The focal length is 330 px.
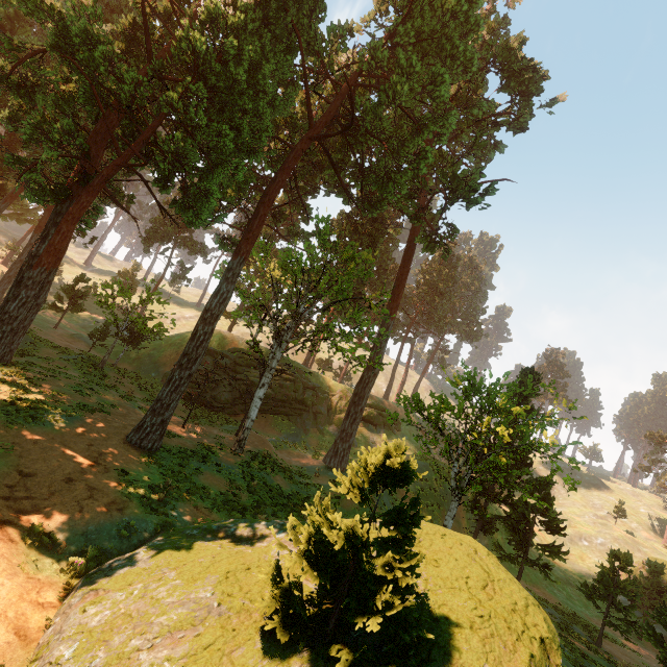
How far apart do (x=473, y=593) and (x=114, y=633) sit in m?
7.04

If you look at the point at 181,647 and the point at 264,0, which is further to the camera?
the point at 264,0

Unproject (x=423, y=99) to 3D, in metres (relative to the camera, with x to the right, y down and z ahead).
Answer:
(6.86, -17.80, 25.38)

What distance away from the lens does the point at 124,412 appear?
19172 mm

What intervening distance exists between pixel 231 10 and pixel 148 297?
1906 centimetres

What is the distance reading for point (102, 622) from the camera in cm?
636

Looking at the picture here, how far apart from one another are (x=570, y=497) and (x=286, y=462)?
57.2 m

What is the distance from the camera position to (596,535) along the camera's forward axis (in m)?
39.9

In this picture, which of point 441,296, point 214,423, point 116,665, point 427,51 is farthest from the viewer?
point 441,296

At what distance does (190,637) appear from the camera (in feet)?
19.3

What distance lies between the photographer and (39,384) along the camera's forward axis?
17141 mm

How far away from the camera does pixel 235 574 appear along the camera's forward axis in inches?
295

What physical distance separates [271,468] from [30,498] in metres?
13.0

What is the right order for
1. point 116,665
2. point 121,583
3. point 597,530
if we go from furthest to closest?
point 597,530, point 121,583, point 116,665

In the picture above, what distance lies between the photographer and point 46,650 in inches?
241

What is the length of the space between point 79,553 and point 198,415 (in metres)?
19.8

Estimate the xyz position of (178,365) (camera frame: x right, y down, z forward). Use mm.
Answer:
(-7730, 1588, 16656)

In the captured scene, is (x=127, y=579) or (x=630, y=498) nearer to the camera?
(x=127, y=579)

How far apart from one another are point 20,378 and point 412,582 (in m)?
20.7

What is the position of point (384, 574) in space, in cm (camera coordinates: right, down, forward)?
(83, 397, 548)

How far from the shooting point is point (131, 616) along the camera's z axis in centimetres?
640

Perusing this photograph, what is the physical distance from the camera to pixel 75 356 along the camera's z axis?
25594 millimetres
